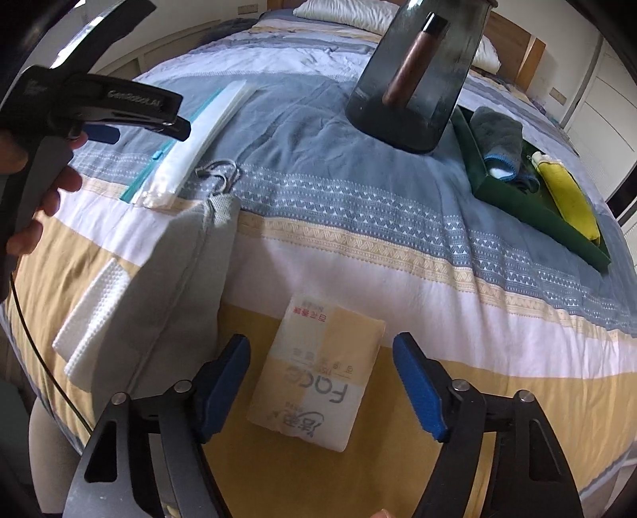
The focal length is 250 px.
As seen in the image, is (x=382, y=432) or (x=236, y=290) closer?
(x=382, y=432)

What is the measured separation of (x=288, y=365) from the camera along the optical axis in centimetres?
11.8

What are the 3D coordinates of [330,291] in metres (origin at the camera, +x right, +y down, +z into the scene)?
(0.005, 0.012, 0.162)

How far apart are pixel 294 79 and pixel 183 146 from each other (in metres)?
0.25

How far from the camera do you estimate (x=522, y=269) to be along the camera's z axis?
186 mm

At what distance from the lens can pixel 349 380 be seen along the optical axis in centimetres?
11.7

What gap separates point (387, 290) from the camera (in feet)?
0.54

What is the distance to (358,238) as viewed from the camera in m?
0.18

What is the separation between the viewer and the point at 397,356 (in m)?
0.11

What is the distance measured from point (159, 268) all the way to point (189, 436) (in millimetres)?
82

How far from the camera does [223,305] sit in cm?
15.3

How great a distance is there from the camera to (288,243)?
0.18 meters

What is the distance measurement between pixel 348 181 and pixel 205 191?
0.13 m

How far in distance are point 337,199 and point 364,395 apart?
0.486 ft

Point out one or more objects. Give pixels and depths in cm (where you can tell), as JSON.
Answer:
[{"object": "grey drawstring pouch", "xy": [191, 270], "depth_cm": 11.8}, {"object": "dark smoked container", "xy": [415, 79], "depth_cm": 15.9}, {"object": "yellow-and-white tissue pack", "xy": [318, 371], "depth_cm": 11.8}, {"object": "green tray", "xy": [517, 199], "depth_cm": 20.2}, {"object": "white waffle cloth", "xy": [92, 320]}, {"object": "grey towel", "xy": [497, 131], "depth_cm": 22.6}]

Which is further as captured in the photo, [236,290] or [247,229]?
[247,229]

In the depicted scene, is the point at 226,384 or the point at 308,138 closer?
the point at 226,384

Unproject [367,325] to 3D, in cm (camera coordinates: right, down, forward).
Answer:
(2.4, 2.8, 13.0)
